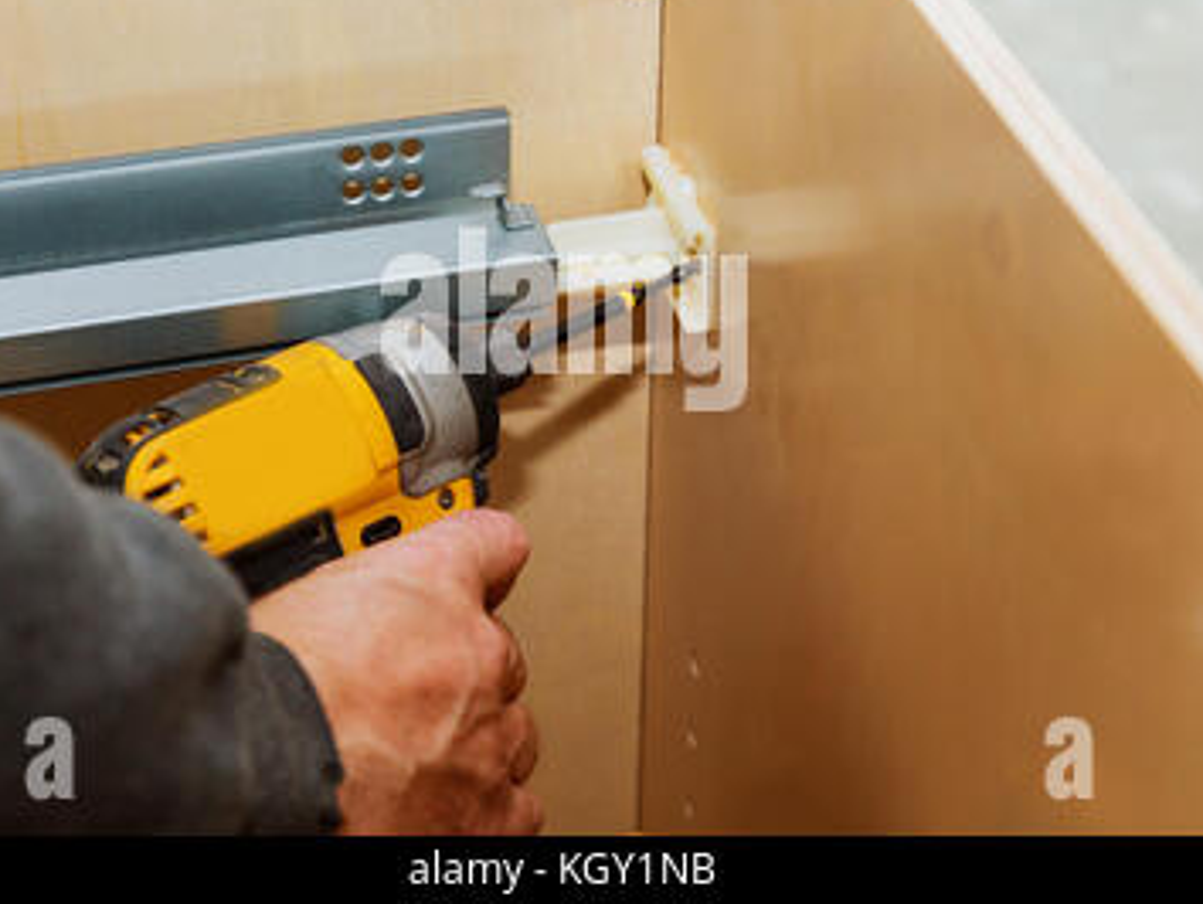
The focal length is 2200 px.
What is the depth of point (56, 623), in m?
0.48
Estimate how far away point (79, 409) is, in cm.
76.3
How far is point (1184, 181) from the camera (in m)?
0.54
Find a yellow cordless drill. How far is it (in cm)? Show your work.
Position in the image: (324, 446)
Endpoints: (93, 480), (691, 270)
Span in the image = sqrt((691 - 93)^2 + (480 - 270)^2) = 634 px
True span ≈ 19.8 cm
Distance from the camera = focal length * true span / span in the image = 2200 * 19.8 / 634 = 68.7 cm
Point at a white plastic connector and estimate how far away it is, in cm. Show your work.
Position in the image: (643, 242)
Endpoints: (559, 263), (711, 222)
Span in the image = sqrt((711 - 559)^2 + (263 - 222)^2) = 157 px
True span ≈ 5.4 cm
Distance from the camera = focal length * true span / span in the image = 2200 * 5.4 / 157 = 75.7 cm
